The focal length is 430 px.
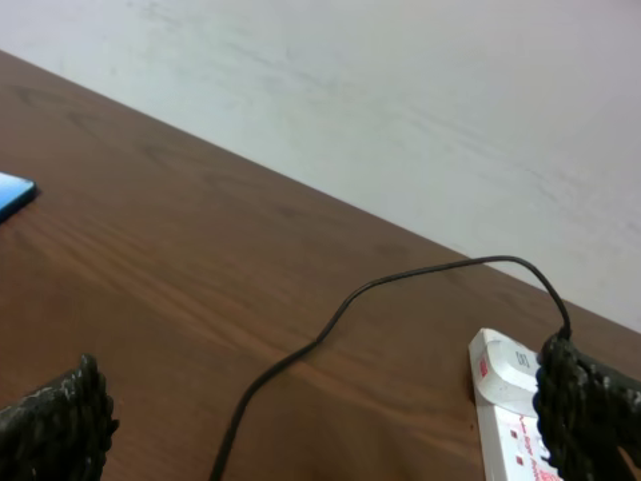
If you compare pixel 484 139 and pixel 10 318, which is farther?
pixel 484 139

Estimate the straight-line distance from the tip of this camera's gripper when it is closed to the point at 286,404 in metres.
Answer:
0.218

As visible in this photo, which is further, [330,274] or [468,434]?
[330,274]

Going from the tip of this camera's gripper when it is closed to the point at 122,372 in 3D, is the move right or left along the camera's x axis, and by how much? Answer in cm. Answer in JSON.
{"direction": "left", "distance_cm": 12.5}

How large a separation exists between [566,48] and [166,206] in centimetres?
48.4

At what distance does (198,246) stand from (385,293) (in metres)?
0.196

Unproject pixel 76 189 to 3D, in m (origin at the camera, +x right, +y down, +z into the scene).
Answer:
(-0.243, -0.051, 0.426)

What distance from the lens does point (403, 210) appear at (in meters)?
0.623

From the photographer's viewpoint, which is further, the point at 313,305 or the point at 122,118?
the point at 122,118

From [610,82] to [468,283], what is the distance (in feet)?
0.933

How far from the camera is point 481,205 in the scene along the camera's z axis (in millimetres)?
594

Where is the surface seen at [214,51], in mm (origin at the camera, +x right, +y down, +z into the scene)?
(-146, -259, 589)

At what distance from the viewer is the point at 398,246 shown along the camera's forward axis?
0.560 m

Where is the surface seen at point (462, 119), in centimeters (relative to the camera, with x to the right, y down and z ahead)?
(18.1, -15.4, 55.4)

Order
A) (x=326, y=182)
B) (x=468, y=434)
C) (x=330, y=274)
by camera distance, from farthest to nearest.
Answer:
(x=326, y=182) → (x=330, y=274) → (x=468, y=434)

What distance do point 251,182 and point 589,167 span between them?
0.429m

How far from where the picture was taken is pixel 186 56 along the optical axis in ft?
1.968

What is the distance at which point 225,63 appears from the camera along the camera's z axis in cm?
59.1

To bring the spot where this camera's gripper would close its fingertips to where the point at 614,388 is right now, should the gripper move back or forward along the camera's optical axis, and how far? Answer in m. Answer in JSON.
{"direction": "back", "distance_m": 0.023}

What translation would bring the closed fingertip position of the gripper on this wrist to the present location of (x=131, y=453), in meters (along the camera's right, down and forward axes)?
(-0.102, 0.083, 0.140)

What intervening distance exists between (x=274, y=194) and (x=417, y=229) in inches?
8.42

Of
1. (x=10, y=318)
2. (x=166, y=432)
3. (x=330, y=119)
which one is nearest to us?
(x=166, y=432)

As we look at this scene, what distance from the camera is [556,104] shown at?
1.717 ft

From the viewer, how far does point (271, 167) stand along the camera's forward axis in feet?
2.100

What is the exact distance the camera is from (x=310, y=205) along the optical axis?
0.577 meters

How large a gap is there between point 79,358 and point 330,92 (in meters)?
0.442

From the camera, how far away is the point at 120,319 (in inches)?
12.18
